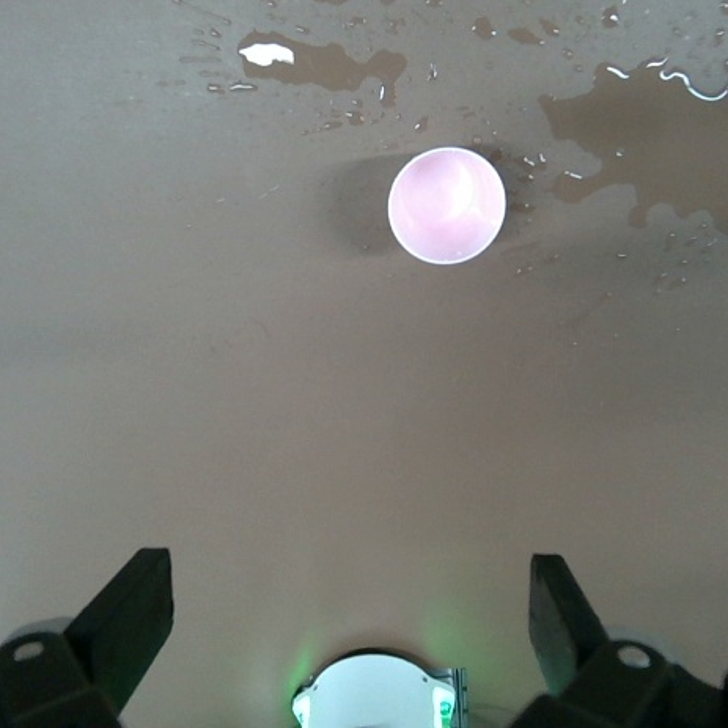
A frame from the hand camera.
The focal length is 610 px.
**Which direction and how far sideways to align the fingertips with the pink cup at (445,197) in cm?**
5.2cm right

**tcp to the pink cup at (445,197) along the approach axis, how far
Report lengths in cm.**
approx. 31.9cm

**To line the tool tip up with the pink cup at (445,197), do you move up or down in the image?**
up

